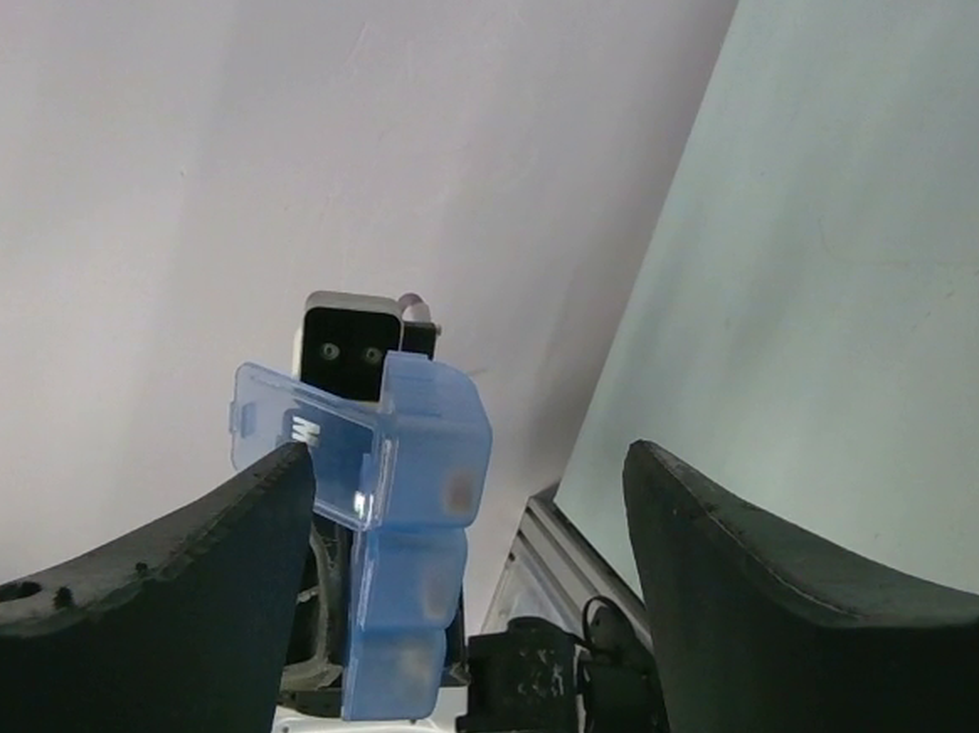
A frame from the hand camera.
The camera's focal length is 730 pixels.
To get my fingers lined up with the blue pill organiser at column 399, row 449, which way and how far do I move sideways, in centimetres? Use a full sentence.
In the left-right direction, the blue pill organiser at column 399, row 449 is displaced from the claw by 1.4 centimeters left.
